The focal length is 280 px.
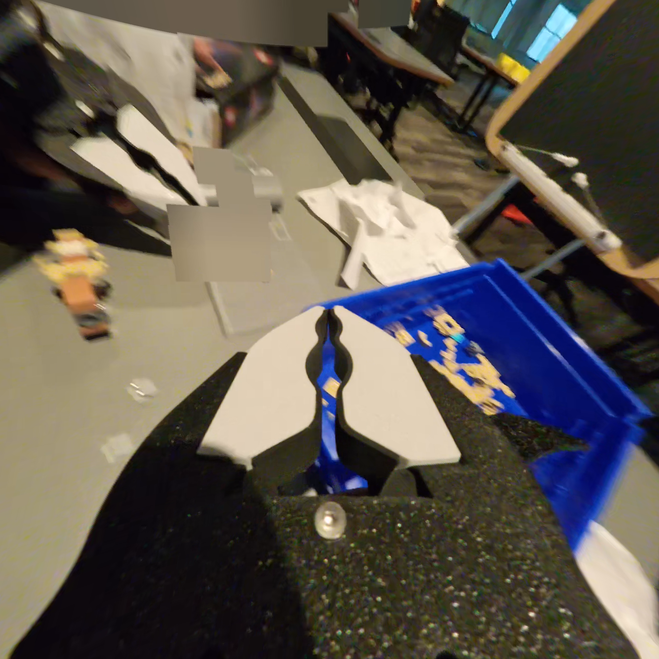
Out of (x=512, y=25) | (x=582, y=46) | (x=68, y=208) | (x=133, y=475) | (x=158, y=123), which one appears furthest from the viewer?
(x=512, y=25)

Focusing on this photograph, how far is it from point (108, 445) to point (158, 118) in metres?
0.27

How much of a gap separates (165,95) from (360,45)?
2.62 meters

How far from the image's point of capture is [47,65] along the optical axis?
0.20 meters

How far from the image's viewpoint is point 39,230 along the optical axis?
271 mm

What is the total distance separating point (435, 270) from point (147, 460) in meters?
0.46

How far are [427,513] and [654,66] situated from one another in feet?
1.77

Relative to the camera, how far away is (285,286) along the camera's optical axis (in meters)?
0.33

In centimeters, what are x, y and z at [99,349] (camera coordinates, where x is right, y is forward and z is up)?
(-19.3, 23.2, -1.7)

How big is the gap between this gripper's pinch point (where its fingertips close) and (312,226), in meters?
0.31

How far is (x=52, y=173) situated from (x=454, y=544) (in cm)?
36.7

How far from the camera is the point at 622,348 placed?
4.465ft

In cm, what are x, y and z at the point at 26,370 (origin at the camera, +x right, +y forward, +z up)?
(-22.7, 20.7, -3.1)

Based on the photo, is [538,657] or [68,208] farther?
[68,208]

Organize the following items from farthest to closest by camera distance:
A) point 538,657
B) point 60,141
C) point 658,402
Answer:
point 658,402, point 60,141, point 538,657

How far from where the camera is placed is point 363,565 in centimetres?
4.4

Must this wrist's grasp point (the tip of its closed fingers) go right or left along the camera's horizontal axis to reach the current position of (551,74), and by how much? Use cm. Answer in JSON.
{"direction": "right", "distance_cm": 30.5}

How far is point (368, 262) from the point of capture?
0.40 meters

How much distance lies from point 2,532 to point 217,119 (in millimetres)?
486

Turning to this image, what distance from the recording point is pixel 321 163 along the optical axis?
53.6 centimetres

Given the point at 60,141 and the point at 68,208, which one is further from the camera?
the point at 68,208

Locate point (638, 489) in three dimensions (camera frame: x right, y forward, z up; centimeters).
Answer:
(39.3, 35.2, -20.4)

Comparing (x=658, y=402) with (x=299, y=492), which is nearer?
(x=299, y=492)

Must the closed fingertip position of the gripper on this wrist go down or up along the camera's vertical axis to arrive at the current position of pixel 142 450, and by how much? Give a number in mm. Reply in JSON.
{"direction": "down", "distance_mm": 38}

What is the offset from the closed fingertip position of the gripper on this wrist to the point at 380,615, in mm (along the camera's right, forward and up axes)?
(7, -104, -51)

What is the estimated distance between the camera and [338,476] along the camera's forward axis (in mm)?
218

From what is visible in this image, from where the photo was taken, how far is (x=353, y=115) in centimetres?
73.4
